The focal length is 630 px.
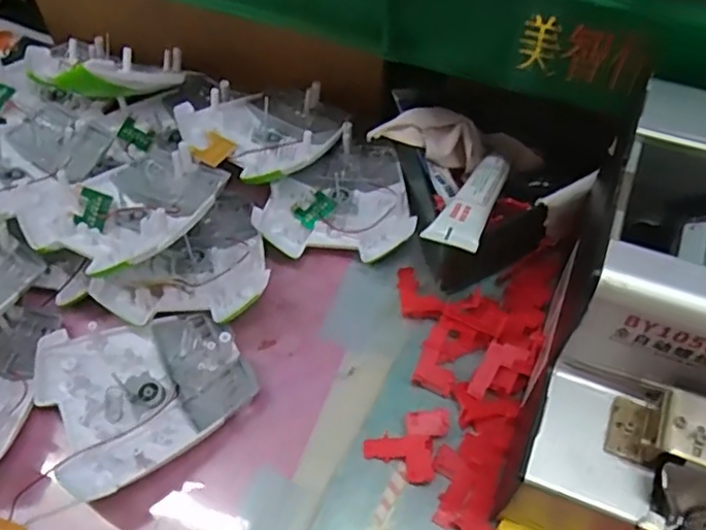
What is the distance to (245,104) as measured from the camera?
0.456m

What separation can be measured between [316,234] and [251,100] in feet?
0.410

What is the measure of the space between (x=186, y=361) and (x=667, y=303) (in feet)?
0.828

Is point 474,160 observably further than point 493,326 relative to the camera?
Yes

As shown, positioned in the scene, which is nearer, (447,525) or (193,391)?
(447,525)

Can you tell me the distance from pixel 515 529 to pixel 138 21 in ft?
1.454

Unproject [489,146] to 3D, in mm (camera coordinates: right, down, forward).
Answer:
(89, -77, 411)

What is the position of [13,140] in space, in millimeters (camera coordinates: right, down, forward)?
(-225, -82, 417)

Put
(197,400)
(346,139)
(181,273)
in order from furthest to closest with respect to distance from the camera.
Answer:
(346,139), (181,273), (197,400)

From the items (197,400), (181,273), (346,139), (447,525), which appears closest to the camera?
(447,525)

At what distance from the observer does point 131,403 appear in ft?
1.148

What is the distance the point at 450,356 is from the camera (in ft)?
1.199

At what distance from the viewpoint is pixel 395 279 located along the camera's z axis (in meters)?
0.396

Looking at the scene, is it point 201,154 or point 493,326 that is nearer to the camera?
point 493,326

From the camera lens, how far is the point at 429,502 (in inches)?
12.74

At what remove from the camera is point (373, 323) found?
14.91 inches

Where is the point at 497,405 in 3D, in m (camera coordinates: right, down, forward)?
(0.079, 0.077, 0.344)

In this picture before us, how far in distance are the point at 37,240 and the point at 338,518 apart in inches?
8.96

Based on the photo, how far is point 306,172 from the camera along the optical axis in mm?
430

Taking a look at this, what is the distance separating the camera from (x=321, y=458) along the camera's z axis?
13.34 inches

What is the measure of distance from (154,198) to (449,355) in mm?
204

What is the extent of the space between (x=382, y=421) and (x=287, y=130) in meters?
0.217

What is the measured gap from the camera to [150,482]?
0.331 metres
